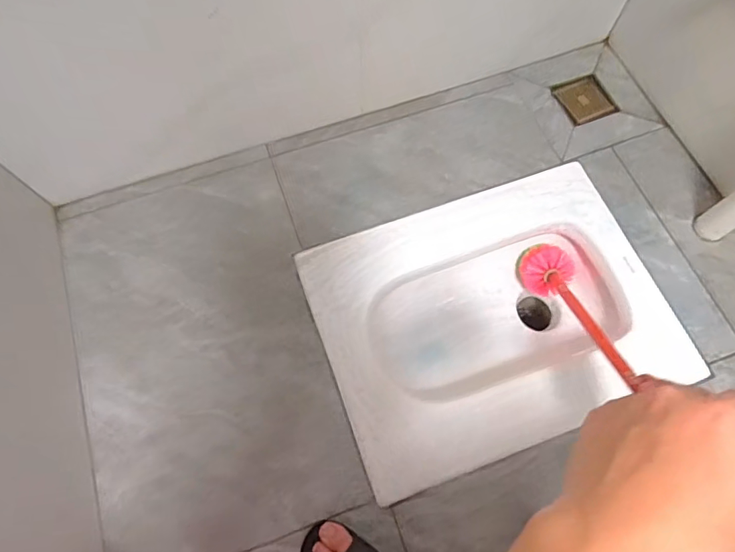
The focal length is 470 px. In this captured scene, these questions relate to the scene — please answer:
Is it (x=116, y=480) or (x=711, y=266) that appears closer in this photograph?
(x=116, y=480)

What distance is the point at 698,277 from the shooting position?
2.529ft

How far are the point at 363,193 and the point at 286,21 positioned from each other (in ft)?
1.059

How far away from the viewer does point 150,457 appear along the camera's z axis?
671mm

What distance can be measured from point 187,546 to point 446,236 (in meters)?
0.606

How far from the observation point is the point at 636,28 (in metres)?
0.870

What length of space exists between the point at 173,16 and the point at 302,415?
649mm

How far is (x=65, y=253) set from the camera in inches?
31.51

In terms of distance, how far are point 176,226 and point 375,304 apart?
1.236 feet

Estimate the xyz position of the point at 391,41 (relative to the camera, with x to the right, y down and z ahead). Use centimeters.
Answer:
(4.6, -43.7, 88.3)

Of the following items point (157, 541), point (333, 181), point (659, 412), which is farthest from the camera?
point (333, 181)

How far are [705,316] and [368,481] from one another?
0.585 meters

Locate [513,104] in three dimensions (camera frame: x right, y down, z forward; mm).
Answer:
(283, -333, 918)

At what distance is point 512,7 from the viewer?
852mm

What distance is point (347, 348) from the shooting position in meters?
0.729

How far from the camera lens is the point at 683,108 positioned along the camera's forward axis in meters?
0.846

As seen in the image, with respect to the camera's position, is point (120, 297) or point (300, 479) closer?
point (300, 479)

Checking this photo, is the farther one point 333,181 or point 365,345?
point 333,181

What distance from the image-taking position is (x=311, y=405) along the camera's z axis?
0.709 m

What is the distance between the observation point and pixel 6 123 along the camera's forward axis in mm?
705

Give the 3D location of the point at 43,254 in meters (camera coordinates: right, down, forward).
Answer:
(-0.509, -0.033, 0.744)

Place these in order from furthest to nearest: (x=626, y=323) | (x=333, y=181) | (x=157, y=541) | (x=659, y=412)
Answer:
1. (x=333, y=181)
2. (x=626, y=323)
3. (x=157, y=541)
4. (x=659, y=412)

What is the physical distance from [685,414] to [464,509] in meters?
0.486
